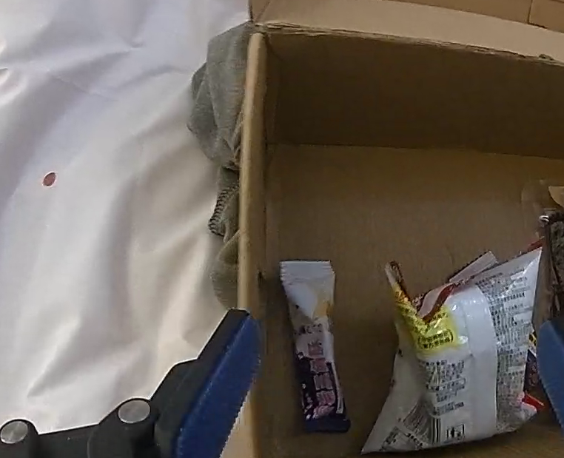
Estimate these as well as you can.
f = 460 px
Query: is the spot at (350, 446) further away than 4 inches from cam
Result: Yes
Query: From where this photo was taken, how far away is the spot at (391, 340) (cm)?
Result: 23
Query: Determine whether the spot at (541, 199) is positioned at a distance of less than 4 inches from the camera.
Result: No
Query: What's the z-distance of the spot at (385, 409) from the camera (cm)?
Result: 21
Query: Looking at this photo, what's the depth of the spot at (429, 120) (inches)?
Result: 9
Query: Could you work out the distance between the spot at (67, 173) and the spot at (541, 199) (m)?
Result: 0.31
